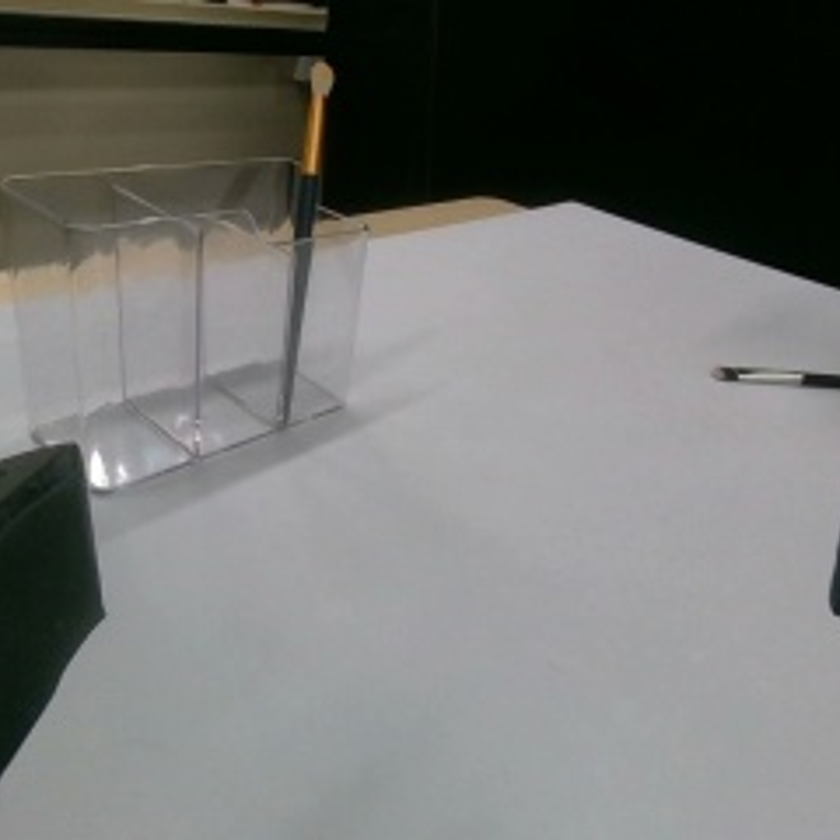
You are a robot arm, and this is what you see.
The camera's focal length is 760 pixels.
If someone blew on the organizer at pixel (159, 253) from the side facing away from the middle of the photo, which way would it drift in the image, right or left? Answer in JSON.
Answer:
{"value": "right"}
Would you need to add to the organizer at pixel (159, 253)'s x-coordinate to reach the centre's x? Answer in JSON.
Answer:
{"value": "yes"}
